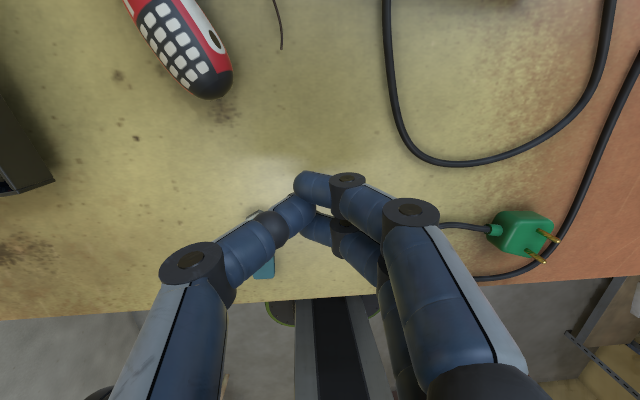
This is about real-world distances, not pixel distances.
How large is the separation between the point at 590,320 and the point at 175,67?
7.409ft

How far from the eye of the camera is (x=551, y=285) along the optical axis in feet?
4.456

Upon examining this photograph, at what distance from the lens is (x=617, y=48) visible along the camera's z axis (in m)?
0.160

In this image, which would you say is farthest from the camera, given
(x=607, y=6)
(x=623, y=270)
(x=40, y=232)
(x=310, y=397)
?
(x=310, y=397)

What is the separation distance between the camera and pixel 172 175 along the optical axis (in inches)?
6.60

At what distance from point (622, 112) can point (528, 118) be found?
2.97 inches

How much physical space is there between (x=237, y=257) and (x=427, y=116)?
15.6 cm

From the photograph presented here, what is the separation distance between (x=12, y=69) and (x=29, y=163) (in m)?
0.055

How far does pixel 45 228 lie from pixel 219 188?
5.23 inches

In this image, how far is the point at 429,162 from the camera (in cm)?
17.6

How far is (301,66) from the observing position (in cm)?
14.8

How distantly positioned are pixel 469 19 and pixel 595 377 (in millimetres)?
2781

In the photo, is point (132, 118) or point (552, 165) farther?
point (552, 165)

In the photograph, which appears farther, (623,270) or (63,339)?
(63,339)

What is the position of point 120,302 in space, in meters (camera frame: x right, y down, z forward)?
(-0.176, 0.090, 0.208)

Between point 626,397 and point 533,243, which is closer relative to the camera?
point 533,243

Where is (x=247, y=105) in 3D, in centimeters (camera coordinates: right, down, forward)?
(-4.7, -6.2, 15.4)

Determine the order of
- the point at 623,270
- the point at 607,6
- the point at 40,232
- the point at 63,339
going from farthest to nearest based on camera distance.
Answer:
the point at 63,339 > the point at 623,270 > the point at 40,232 > the point at 607,6

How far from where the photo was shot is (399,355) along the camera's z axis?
63 mm

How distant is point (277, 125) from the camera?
0.161 m

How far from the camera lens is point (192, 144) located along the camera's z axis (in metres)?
0.161

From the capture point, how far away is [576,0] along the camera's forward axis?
147 mm

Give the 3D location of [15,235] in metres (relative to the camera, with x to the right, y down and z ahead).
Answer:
(-0.226, 0.026, 0.175)
